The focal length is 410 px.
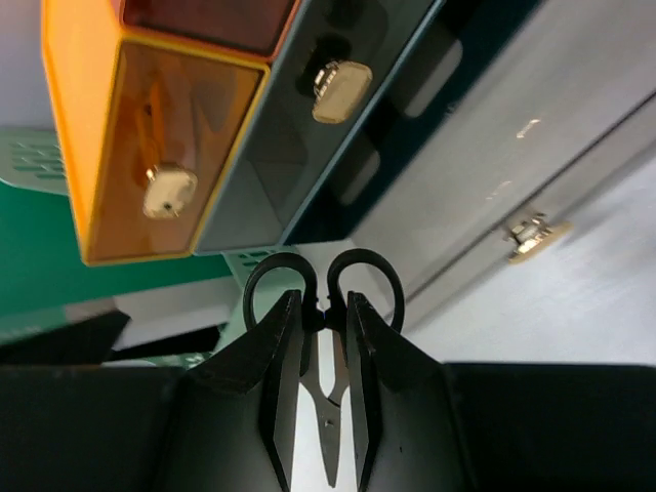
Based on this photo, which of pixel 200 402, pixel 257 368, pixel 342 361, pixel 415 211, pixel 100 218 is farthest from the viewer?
pixel 415 211

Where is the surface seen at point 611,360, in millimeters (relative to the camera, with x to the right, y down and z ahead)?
(172, 70, 240)

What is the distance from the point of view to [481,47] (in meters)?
0.282

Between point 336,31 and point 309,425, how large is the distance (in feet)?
1.434

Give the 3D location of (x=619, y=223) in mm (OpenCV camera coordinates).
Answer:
(171, -12, 231)

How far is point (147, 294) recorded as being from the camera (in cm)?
40.3

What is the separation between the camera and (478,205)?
299 millimetres

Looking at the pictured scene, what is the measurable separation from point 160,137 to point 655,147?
0.873 ft

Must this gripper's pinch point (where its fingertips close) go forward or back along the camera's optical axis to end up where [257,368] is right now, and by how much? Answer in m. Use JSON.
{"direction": "back", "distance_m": 0.070}

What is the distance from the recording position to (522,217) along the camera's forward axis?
0.273m

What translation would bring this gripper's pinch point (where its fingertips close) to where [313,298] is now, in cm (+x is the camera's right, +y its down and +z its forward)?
(-0.4, -0.2, -1.0)

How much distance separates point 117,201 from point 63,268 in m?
0.189

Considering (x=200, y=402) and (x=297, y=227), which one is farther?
(x=297, y=227)

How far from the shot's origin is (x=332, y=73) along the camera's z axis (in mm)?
213

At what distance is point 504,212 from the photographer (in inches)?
11.14

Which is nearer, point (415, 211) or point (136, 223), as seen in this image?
point (136, 223)

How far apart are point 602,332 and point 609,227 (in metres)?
0.064

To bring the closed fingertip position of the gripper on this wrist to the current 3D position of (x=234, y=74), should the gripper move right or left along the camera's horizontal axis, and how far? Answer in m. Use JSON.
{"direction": "left", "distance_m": 0.045}

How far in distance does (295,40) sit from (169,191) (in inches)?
4.22

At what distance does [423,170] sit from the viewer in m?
0.333

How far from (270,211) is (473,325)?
17.9cm

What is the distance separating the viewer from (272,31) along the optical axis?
0.622 ft

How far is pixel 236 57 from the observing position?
19.3cm

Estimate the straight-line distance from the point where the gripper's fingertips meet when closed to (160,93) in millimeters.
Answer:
130

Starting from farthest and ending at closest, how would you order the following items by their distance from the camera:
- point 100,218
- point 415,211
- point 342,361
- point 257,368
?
point 415,211
point 100,218
point 342,361
point 257,368

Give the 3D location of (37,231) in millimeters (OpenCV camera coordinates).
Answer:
(-270, -13, 376)

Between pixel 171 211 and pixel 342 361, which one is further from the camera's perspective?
pixel 171 211
